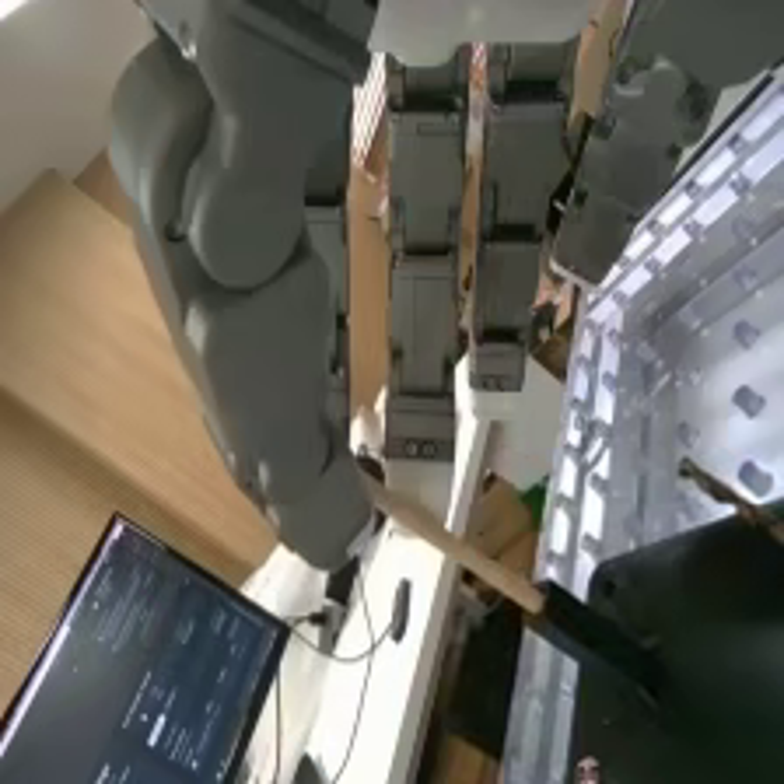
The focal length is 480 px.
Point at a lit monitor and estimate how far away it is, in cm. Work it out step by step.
Pixel: (141, 656)
Edges: (47, 641), (244, 748)
Size in the image = √((244 - 47)² + (748 - 641)²) = 224 px
True size ≈ 31.9 cm
Depth = focal length × true size / size in the image = 480 × 31.9 / 224 = 68.4 cm
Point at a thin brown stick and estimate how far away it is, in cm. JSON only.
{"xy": [733, 495], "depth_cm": 8.8}
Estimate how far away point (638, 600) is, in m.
0.169
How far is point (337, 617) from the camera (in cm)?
84.6
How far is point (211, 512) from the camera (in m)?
2.248
